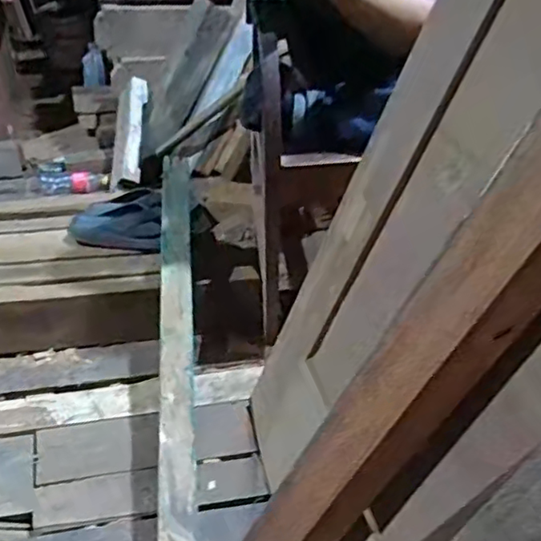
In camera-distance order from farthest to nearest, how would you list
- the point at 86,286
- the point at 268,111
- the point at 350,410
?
the point at 86,286
the point at 268,111
the point at 350,410

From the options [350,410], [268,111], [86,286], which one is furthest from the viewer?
[86,286]

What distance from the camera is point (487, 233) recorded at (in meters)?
0.53

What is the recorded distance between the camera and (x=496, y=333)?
52.4 centimetres

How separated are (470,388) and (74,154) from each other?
175.0cm

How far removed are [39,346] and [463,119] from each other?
85.3 centimetres

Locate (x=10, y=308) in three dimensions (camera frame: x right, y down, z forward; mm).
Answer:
(-519, 76, 1090)

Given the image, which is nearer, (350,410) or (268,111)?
(350,410)

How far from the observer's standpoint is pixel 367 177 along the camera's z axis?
0.84 meters

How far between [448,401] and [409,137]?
0.34 m

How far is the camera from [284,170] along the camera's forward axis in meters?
1.03

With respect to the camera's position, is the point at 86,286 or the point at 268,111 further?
the point at 86,286

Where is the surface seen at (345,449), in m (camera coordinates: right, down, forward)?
(0.080, 0.195, 0.619)

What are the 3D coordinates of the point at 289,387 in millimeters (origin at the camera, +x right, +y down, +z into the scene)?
(28, 190, 916)

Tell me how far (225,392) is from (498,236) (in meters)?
0.68

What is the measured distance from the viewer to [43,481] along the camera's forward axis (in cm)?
87.1

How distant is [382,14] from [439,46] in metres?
0.20

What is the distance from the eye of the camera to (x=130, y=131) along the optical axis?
1.73 metres

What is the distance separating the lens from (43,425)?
975mm

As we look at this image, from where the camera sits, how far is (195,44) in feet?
5.78

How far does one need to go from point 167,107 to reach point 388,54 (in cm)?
94.7

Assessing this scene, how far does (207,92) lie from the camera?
1.86 meters
